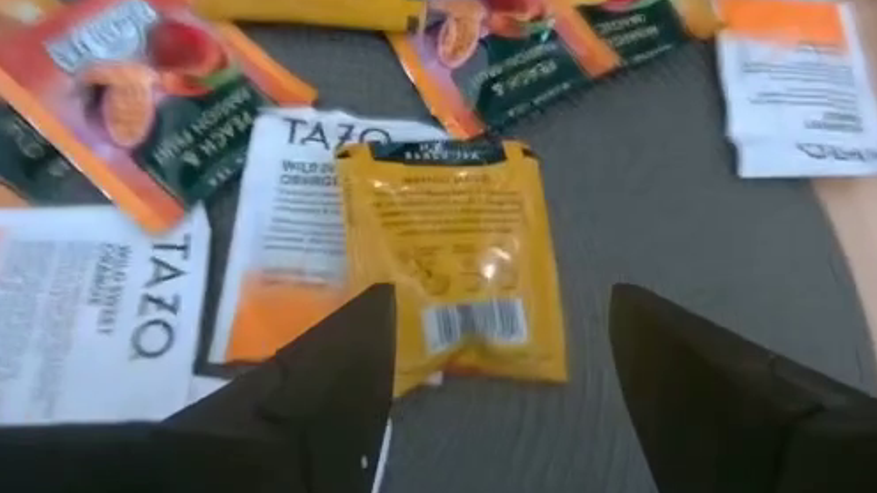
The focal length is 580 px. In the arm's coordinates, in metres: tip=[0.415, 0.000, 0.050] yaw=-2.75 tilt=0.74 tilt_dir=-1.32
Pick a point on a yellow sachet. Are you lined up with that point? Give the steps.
Yellow sachet: pixel (455, 258)
Spot straight below the gripper: (472, 343)
Offset right in the picture ~ -0.004 m
Offset up in the picture ~ 0.023 m
Picture right, in the arm's axes = (cos(yaw), sin(yaw)) = (cos(-2.75), sin(-2.75)) = (-0.924, -0.382)
Picture up, in the arm's axes = (-sin(yaw), cos(yaw)) = (0.382, -0.924)
Move = offset right * picture right + offset up * picture up = -0.004 * (-0.924, -0.382) + 0.023 * (0.382, -0.924) = (0.012, -0.020) m
New position = tip + move = (0.415, 0.000) + (0.012, -0.020) = (0.427, -0.020) m
Length of the move = sqrt(0.012**2 + (-0.020)**2) = 0.023 m
Lined up (within 0.02 m)? 0.023 >= 0.02, so no
